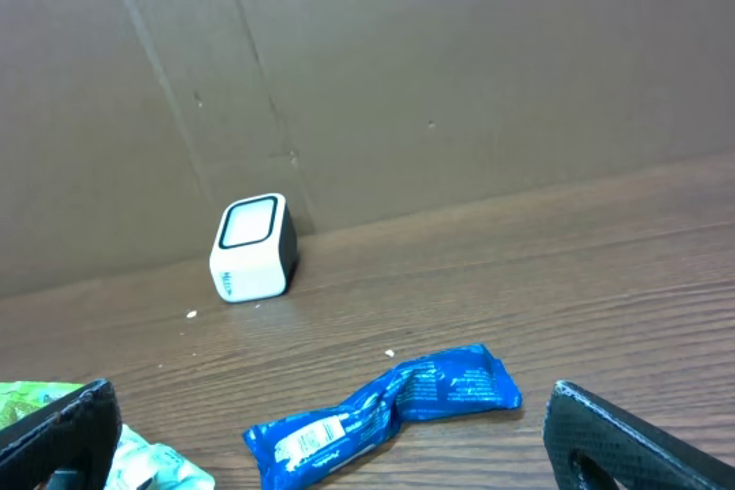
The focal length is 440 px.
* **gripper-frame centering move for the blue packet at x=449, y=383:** Right 0.080 m / down 0.139 m
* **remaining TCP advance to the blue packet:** 0.161 m
